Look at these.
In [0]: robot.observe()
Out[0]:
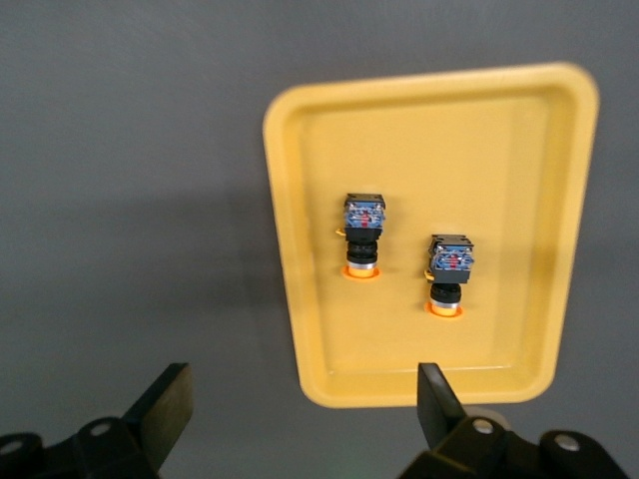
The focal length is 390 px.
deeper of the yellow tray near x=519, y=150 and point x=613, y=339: point x=613, y=339
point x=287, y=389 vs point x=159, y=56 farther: point x=287, y=389
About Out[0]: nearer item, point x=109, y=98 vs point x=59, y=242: point x=109, y=98
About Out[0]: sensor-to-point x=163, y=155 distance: 36 centimeters
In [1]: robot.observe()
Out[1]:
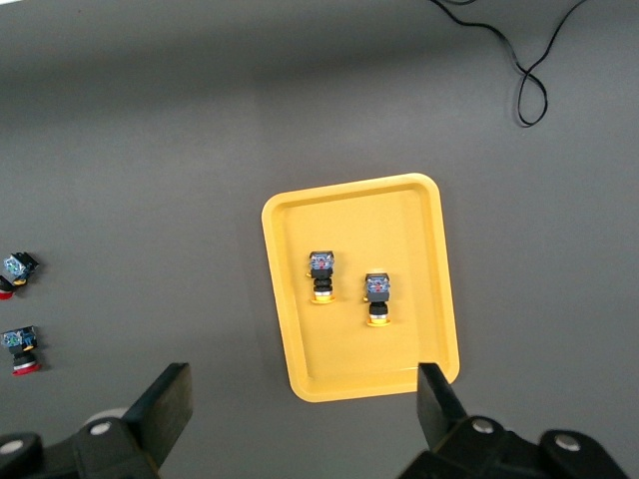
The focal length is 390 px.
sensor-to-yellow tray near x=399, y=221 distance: 59 centimeters
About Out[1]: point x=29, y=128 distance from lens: 62 centimeters
